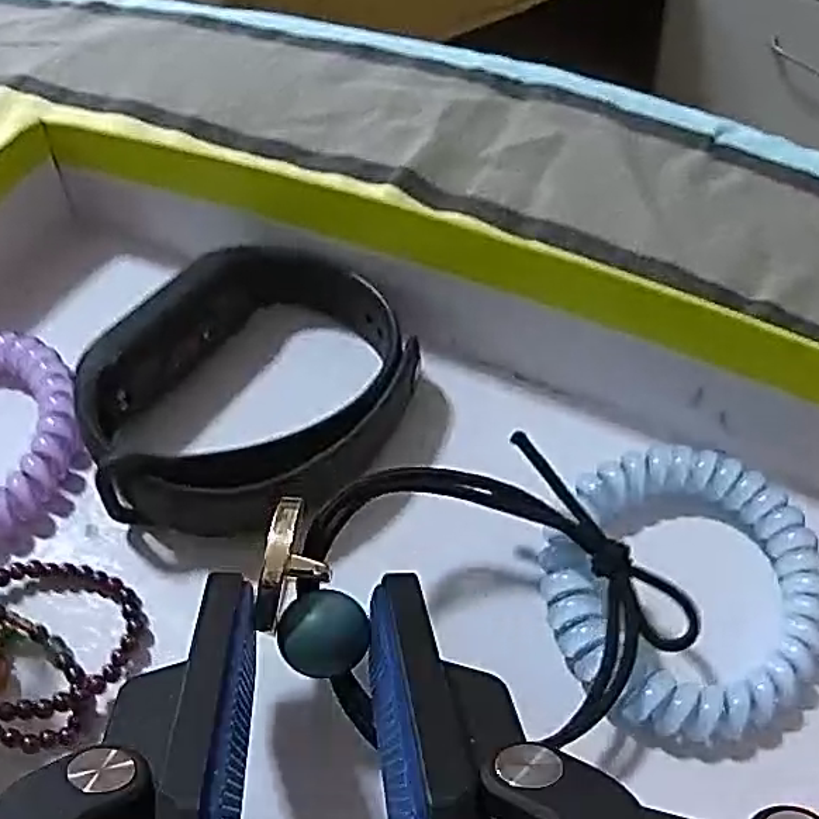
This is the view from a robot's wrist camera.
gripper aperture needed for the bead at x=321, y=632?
1.3 centimetres
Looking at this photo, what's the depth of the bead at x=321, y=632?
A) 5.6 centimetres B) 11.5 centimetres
B)
